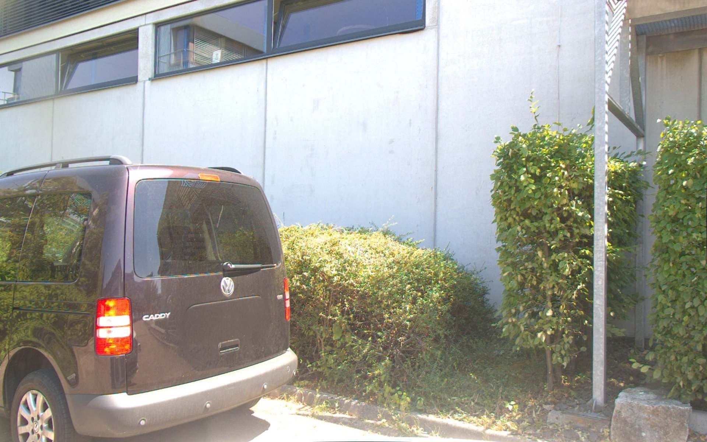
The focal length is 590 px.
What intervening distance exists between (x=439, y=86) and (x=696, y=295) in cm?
430

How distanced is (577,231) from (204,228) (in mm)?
2781

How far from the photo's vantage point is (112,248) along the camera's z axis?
3334mm

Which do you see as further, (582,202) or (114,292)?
(582,202)

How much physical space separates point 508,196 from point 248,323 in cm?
215

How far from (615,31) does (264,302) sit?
3.14m

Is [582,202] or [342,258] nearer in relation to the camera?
[582,202]

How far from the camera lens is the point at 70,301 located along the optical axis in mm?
3364

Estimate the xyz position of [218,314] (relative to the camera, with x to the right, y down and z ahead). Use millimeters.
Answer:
(-869, 573, 3670)

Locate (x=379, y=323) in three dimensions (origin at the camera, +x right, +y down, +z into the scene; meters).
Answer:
(0.18, 0.91, 5.35)

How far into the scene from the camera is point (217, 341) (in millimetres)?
3618

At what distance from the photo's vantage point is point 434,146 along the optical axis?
7.43m

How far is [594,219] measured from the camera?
4626mm

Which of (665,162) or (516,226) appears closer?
(665,162)

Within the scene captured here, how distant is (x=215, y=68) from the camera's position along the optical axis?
9639 millimetres

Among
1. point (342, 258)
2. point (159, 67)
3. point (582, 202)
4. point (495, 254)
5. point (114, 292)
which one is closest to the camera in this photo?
point (114, 292)

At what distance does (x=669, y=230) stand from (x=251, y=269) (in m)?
2.77

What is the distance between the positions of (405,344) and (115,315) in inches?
96.7

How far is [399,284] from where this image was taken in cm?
495

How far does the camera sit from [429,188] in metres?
7.48

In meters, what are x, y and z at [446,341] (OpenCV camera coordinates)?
(0.75, 1.02, 5.12)

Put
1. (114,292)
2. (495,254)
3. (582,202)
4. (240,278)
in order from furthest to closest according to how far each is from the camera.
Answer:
(495,254)
(582,202)
(240,278)
(114,292)

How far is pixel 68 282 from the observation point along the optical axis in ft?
11.0
